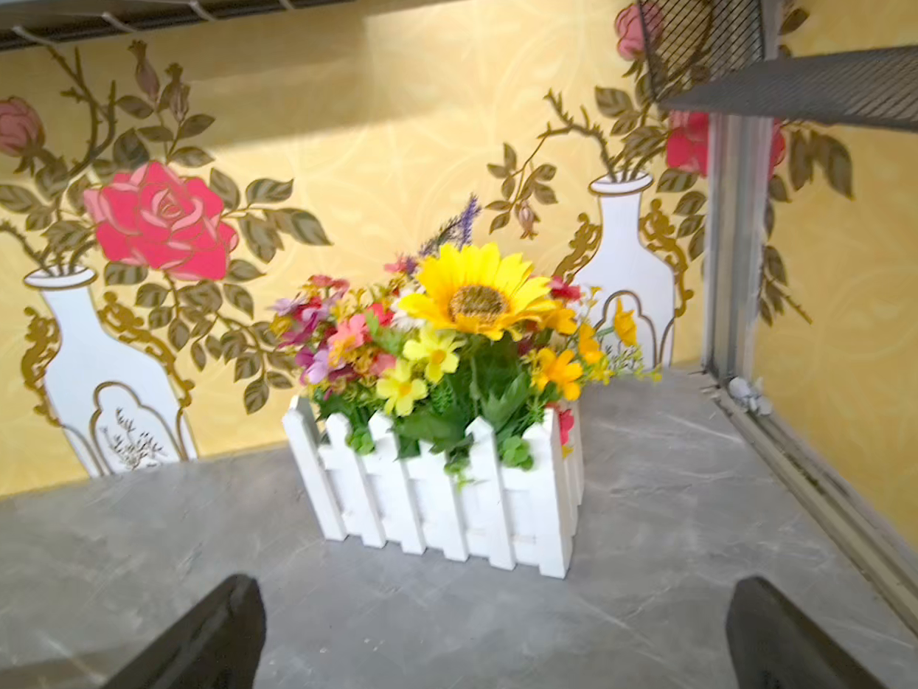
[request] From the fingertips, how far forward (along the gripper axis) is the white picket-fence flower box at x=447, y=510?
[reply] 195 millimetres
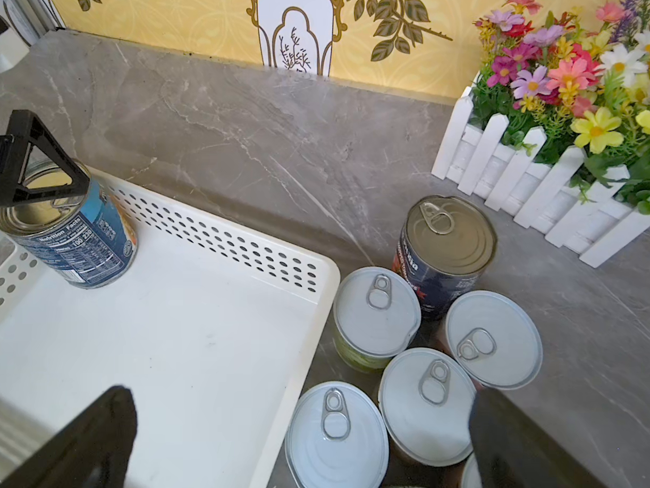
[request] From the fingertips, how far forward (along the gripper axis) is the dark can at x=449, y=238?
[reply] 190 millimetres
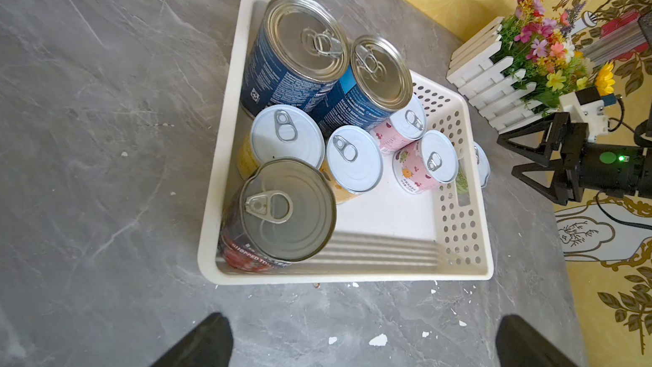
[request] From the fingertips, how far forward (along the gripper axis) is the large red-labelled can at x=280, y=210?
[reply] 108 millimetres
